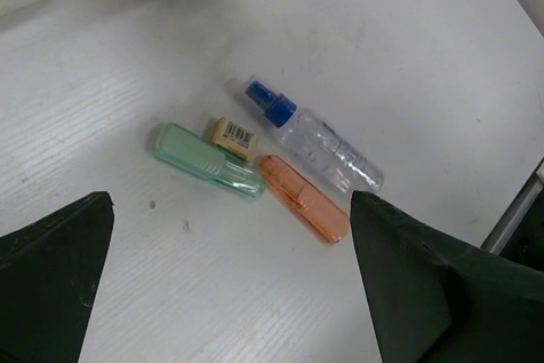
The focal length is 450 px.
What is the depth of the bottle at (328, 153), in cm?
36.6
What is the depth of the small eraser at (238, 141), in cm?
32.3
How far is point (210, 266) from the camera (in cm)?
30.1
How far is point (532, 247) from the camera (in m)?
0.42
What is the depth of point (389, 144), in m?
0.41
